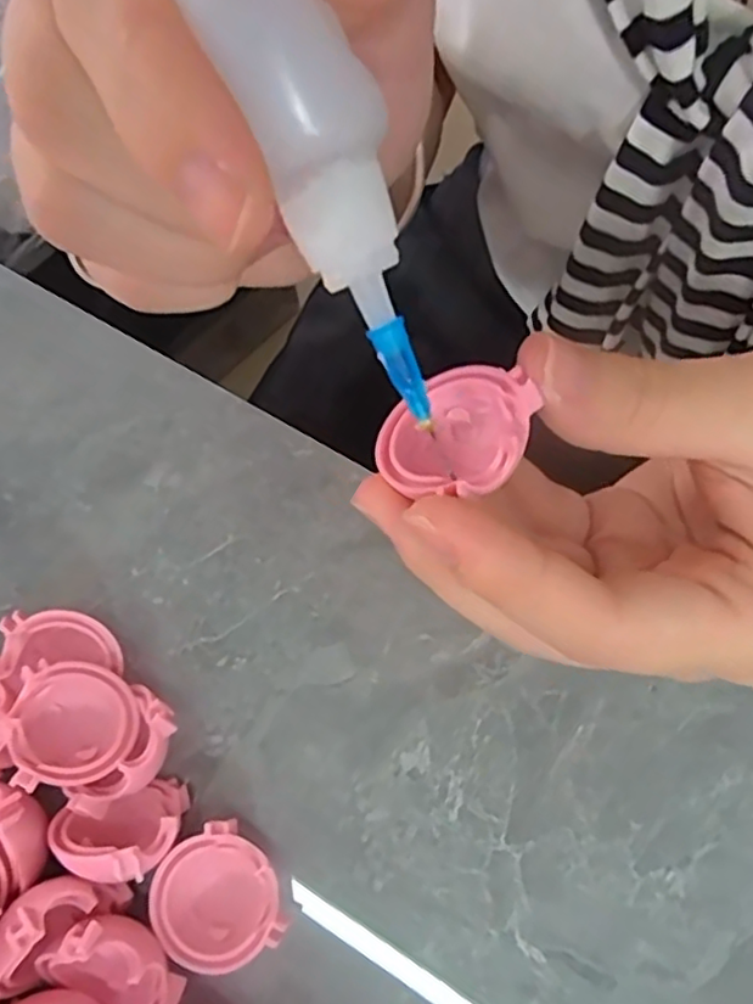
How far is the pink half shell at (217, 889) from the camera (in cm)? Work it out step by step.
Endpoints: (177, 844), (254, 959)
Real size ≈ 3.3 cm
Size in the image = √((254 - 177)² + (959 - 844)²) = 138 px
Focal length ≈ 730 px
Depth = focal length × real size / size in the image = 730 × 3.3 / 138 = 17.5 cm
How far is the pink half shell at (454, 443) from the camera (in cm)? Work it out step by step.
Endpoints: (376, 437), (529, 436)
Real size ≈ 2.9 cm
Size in the image = √((529 - 376)² + (437 - 436)²) = 153 px
Depth = focal length × real size / size in the image = 730 × 2.9 / 153 = 13.8 cm
